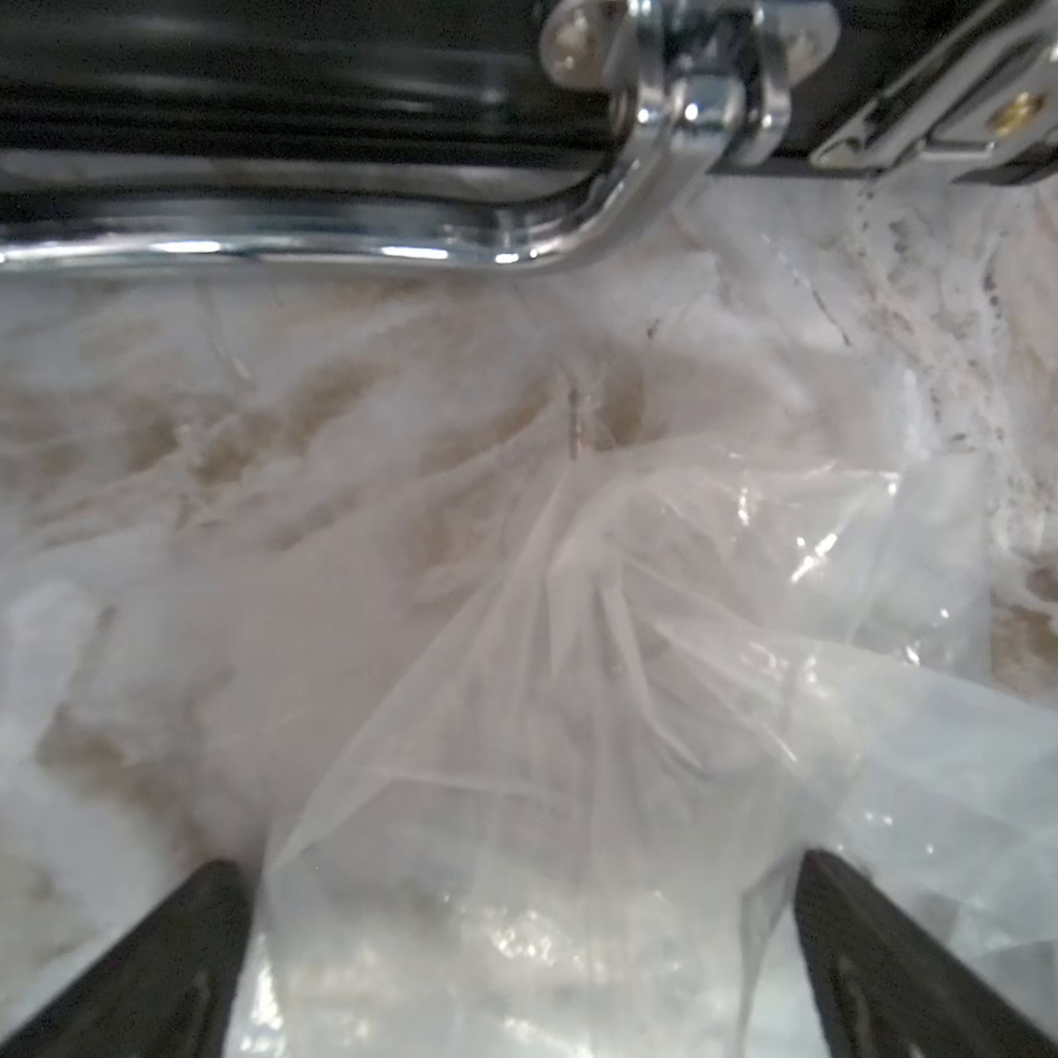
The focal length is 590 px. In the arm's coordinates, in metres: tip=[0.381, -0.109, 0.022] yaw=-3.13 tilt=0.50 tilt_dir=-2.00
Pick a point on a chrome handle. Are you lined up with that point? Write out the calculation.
Chrome handle: at (234, 238)
Where the gripper would land: (509, 855)
Offset right in the picture ≈ -0.042 m
Offset up in the picture ≈ 0.092 m
Picture right, in the arm's axes = (cos(yaw), sin(yaw)) = (cos(-3.13), sin(-3.13)) = (-1.000, -0.012)
Picture up, in the arm's axes = (-sin(yaw), cos(yaw)) = (0.012, -1.000)
Move = offset right × picture right + offset up × picture up = -0.042 × (-1.000, -0.012) + 0.092 × (0.012, -1.000) = (0.043, -0.091) m
Goal = tip + move = (0.381, -0.109) + (0.043, -0.091) = (0.424, -0.200) m
Length of the move = √(0.043² + (-0.091)²) = 0.101 m
Lined up (within 0.02 m)? 0.101 ≥ 0.02, so no
